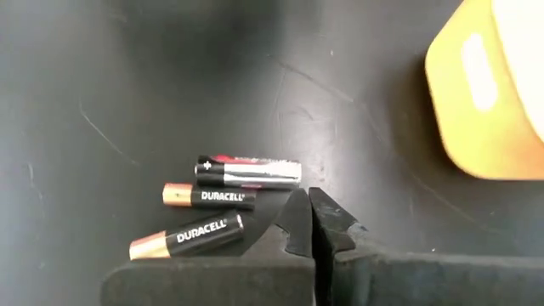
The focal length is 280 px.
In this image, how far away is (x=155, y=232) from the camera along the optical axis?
0.423ft

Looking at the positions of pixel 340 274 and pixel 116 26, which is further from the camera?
pixel 116 26

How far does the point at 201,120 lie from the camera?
14.0 centimetres

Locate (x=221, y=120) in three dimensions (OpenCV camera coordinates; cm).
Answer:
(-2.7, -1.7, 14.1)

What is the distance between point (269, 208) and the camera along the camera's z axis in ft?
0.438

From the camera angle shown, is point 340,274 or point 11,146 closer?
point 340,274

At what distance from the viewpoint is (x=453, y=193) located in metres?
0.150

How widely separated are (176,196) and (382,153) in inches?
4.21

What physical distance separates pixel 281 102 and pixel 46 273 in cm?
13.4

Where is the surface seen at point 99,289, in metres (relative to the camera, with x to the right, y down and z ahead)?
(-0.023, 0.018, 0.036)

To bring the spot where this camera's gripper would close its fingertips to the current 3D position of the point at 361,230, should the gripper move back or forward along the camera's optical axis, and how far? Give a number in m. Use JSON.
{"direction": "back", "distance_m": 0.039}

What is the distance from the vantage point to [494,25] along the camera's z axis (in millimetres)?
114

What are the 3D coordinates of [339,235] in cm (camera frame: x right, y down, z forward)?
(1.6, 2.0, 6.8)

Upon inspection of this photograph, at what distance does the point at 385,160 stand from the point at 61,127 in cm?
16.5

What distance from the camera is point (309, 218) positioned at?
8.2 centimetres

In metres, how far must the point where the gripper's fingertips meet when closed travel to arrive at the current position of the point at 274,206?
0.027

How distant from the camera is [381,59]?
0.157m

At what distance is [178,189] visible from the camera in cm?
12.2

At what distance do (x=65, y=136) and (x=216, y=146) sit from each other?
0.072 meters

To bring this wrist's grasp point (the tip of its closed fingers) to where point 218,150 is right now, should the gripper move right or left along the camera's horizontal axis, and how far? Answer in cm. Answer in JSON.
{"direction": "left", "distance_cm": 3.8}

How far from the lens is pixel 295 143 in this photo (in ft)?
0.476

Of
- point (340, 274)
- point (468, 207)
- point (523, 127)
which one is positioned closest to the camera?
point (340, 274)

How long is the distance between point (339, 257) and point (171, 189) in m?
0.086

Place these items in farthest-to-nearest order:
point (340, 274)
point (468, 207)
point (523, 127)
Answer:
point (468, 207) → point (523, 127) → point (340, 274)

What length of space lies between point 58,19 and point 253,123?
11.6 centimetres

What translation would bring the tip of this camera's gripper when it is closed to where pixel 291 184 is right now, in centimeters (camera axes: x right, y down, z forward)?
(-0.2, -0.5, 1.8)
